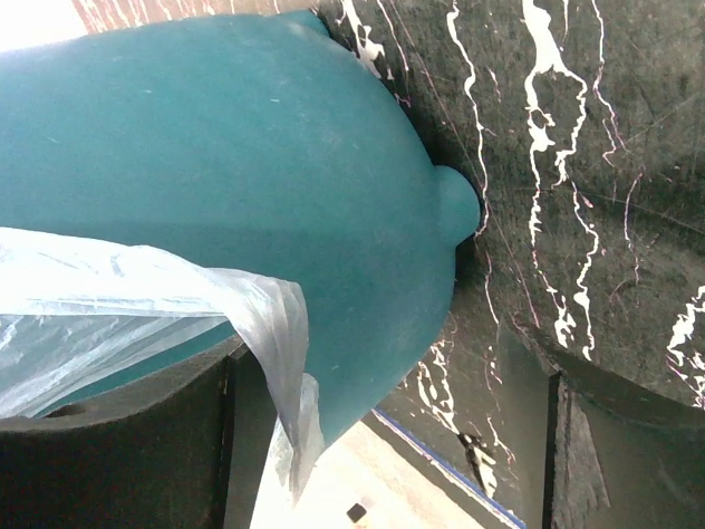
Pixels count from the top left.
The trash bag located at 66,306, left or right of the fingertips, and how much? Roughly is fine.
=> 0.08 metres left.
